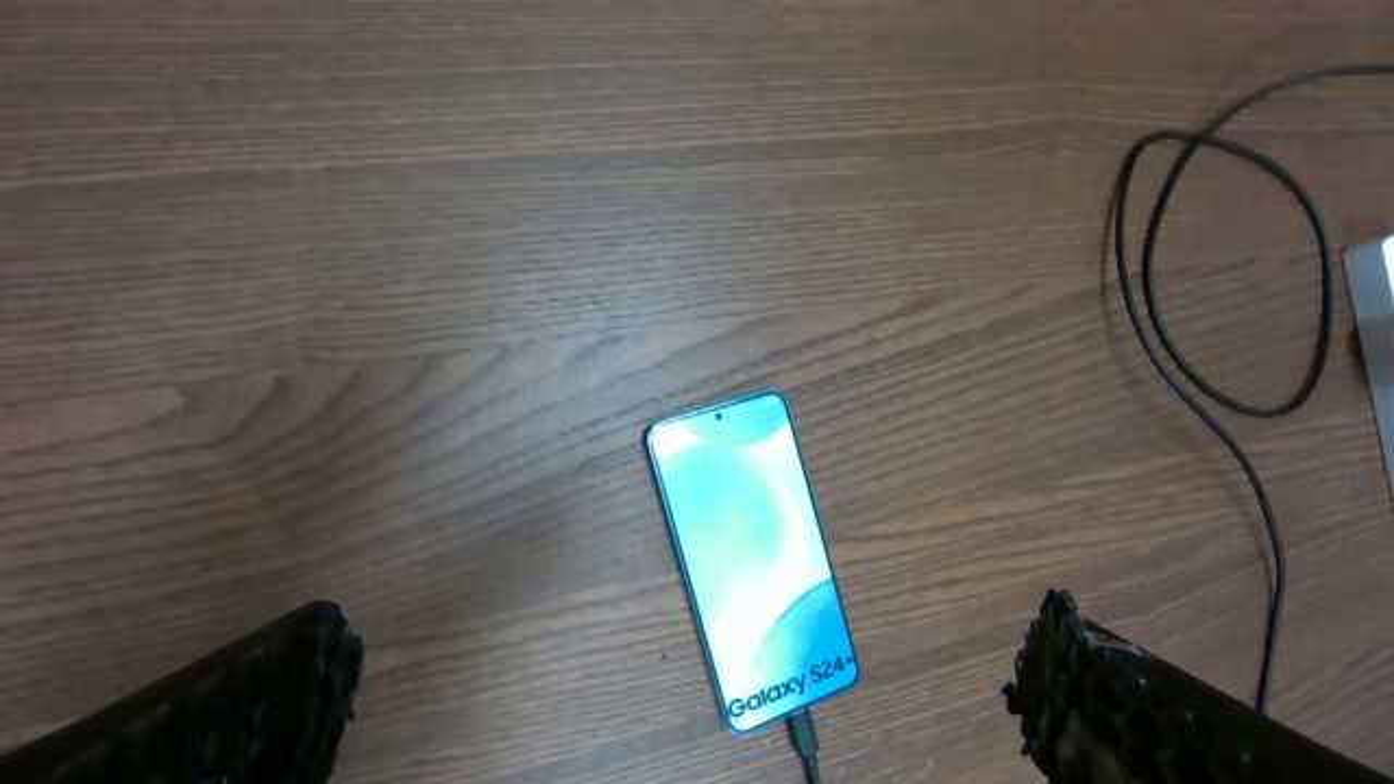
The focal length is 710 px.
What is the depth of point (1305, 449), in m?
0.488
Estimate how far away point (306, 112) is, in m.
0.316
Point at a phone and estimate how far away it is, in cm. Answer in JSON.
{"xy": [724, 449], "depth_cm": 35.1}
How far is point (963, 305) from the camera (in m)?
0.411
